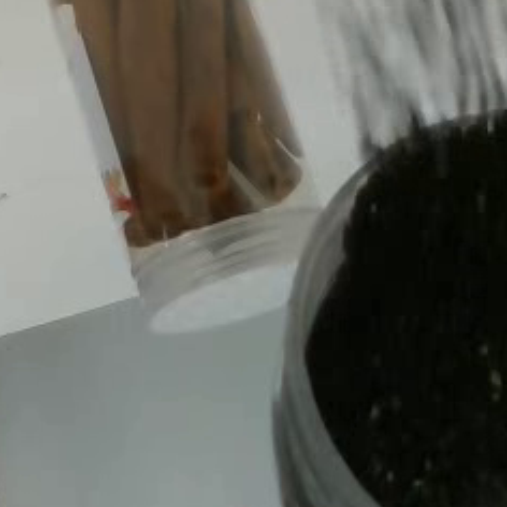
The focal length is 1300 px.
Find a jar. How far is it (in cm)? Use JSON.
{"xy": [187, 121], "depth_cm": 38.7}
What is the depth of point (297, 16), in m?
0.509
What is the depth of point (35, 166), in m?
0.578
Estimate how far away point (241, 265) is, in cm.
37.9
